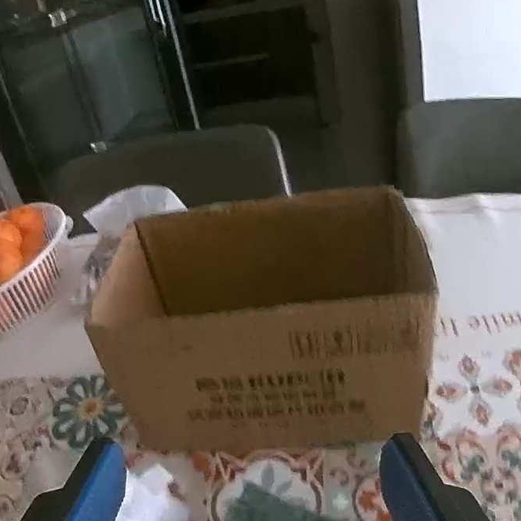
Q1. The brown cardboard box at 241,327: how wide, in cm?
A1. 22.4 cm

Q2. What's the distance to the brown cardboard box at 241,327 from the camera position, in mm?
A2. 298 mm

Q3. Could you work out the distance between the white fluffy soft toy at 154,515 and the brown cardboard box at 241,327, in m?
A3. 0.153 m

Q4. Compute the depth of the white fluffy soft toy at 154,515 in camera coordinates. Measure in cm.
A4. 32.3 cm

